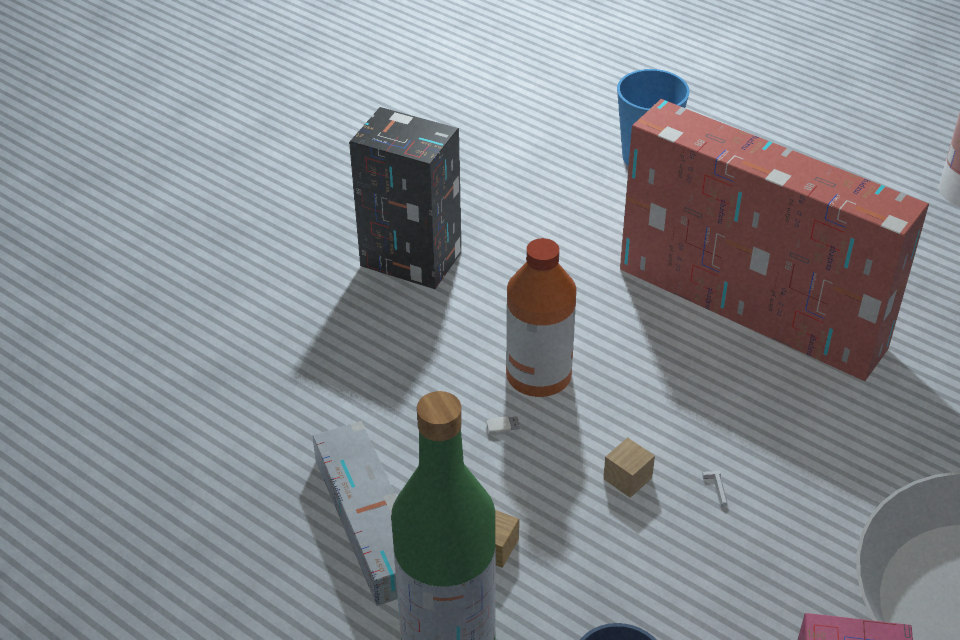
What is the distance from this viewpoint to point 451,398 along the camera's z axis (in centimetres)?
93.7

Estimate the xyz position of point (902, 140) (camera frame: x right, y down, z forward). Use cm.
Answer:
(49.8, -21.1, 163.9)

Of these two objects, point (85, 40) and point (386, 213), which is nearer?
point (386, 213)

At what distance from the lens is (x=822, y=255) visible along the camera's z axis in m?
1.298

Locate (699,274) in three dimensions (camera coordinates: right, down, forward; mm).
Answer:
(222, -46, 1410)

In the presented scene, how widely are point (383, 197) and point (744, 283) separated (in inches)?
14.58

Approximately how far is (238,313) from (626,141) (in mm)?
482

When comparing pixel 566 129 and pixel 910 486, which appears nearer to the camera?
pixel 910 486

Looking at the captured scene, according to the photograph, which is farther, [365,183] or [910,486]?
[365,183]

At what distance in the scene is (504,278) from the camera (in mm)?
1470

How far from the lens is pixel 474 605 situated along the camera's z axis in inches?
40.85

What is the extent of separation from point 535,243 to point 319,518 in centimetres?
31.4

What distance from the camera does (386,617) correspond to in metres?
1.167

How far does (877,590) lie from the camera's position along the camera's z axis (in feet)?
3.845

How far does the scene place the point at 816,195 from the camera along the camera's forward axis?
1.268m

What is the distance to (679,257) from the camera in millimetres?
1413

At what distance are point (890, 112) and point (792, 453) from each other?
0.575 metres
